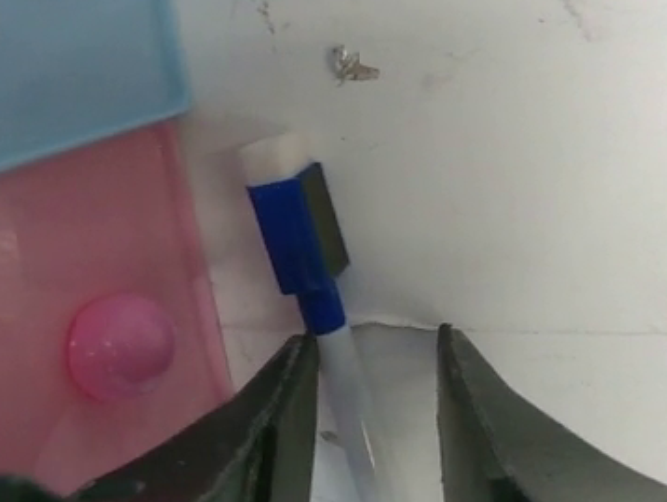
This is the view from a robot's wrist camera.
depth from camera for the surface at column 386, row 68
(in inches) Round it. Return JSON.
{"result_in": 5}
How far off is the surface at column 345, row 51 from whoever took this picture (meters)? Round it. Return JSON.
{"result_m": 0.14}
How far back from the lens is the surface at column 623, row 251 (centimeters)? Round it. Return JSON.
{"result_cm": 13}
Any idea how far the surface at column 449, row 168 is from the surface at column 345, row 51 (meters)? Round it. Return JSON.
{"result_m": 0.03}
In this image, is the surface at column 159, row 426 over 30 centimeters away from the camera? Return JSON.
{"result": false}
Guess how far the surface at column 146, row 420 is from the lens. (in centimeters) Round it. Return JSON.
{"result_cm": 14}
